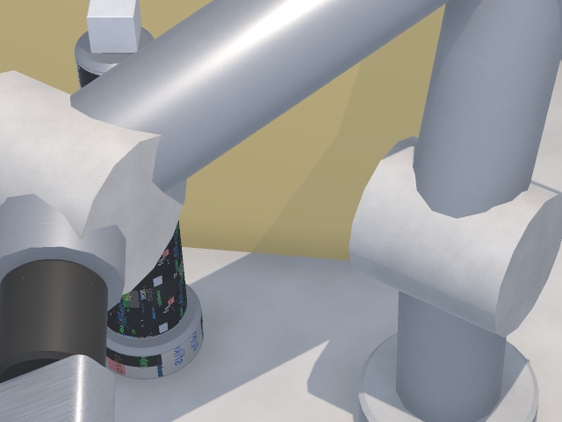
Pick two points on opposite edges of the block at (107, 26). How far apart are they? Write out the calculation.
Actual span ≈ 3.5 cm
Endpoints: (88, 26), (140, 26)
Apparent span = 140 - 88 = 52 px
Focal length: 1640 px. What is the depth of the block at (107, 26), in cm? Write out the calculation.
Depth = focal length × actual span / apparent span = 1640 × 3.5 / 52 = 110.4 cm
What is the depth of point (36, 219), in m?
0.87
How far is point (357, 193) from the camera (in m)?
1.27
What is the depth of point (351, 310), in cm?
128.7
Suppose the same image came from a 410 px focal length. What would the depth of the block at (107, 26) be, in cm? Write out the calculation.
Depth = focal length × actual span / apparent span = 410 × 3.5 / 52 = 27.6 cm
